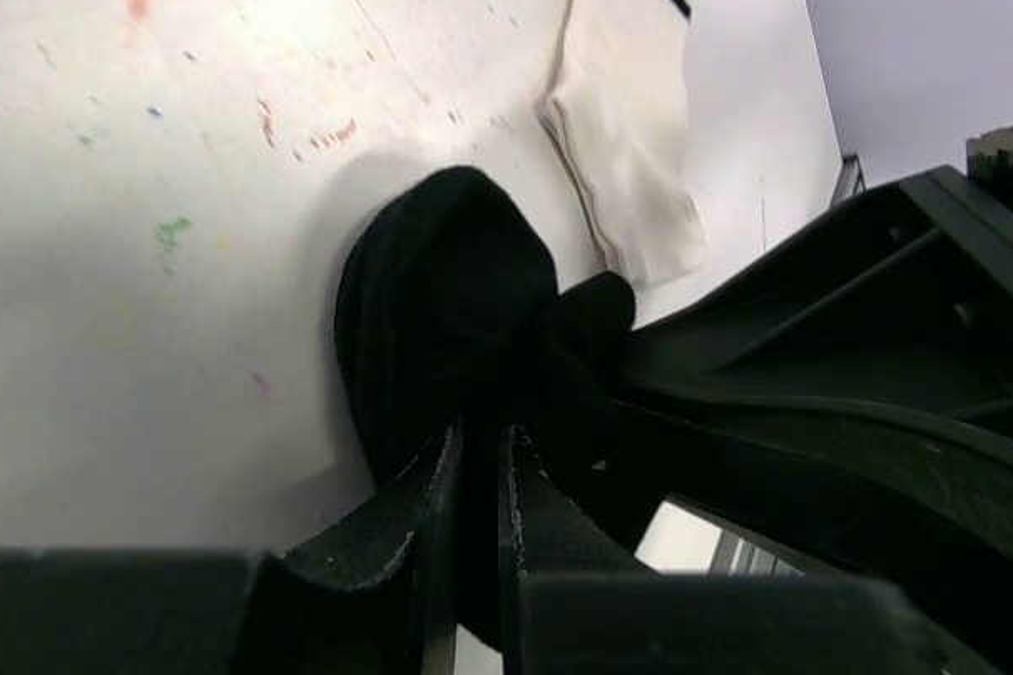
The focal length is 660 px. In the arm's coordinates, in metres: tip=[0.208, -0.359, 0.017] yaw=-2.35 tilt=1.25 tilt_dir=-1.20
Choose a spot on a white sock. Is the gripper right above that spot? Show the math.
White sock: at (614, 109)
Going straight down, the gripper lands at: (483, 437)
Gap right in the image ≈ 0.066 m
Gap up in the image ≈ 0.113 m
Image right, in the arm's axes = (cos(yaw), sin(yaw)) = (cos(-2.35), sin(-2.35)) = (-0.703, -0.711)
Image up, in the arm's axes = (-sin(yaw), cos(yaw)) = (0.711, -0.703)
Move = gap right × image right + gap up × image up = 0.066 × (-0.703, -0.711) + 0.113 × (0.711, -0.703) = (0.034, -0.126) m
Goal = tip + move = (0.208, -0.359) + (0.034, -0.126) = (0.242, -0.485) m
Distance to move = √(0.034² + (-0.126)²) = 0.131 m
Lined up (within 0.02 m)? 0.131 ≥ 0.02, so no
